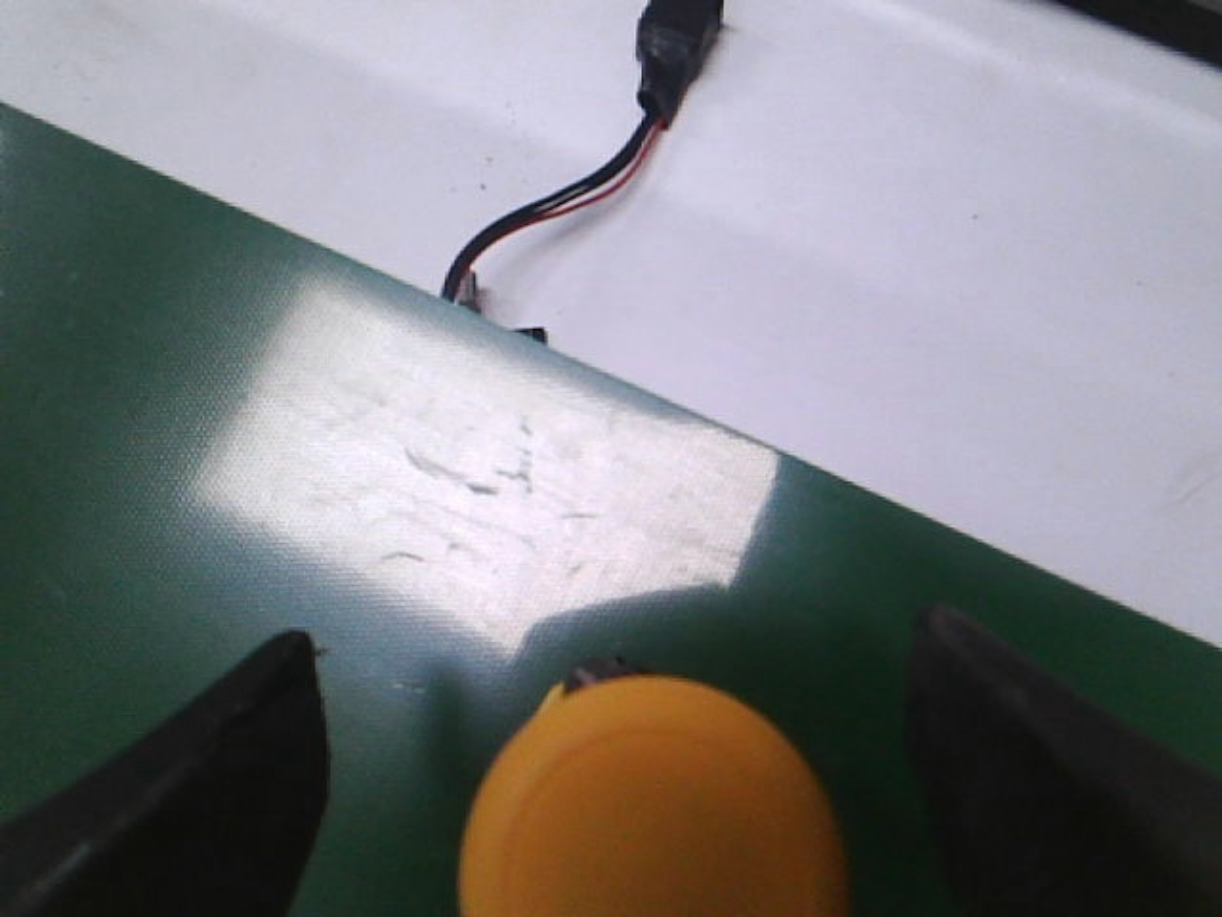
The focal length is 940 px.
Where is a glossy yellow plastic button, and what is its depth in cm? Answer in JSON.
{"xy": [646, 797], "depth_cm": 10.0}
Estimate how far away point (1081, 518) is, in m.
0.24
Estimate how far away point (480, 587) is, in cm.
17.1
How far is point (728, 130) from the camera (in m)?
0.27
